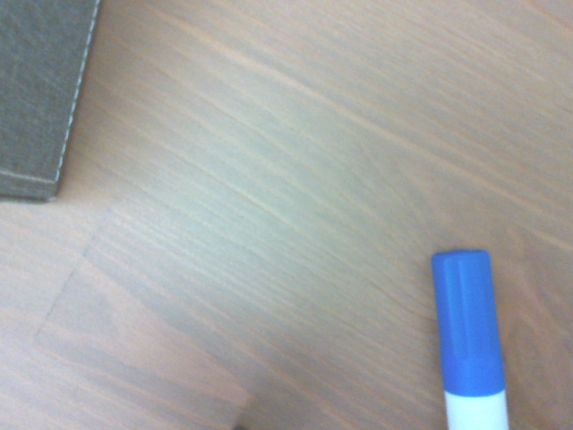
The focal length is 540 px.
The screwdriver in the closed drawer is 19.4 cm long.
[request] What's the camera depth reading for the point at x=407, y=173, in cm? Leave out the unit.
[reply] 15.4
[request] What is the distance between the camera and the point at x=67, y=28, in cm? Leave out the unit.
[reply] 13.5
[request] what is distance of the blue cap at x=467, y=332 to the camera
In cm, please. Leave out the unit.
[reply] 13.8
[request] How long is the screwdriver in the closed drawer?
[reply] The screwdriver is 19.4 cm long.
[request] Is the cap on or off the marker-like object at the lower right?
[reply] The cap is on.
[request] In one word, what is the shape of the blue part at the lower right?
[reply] Cylindrical
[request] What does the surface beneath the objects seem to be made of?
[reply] Wood or wood-look laminate
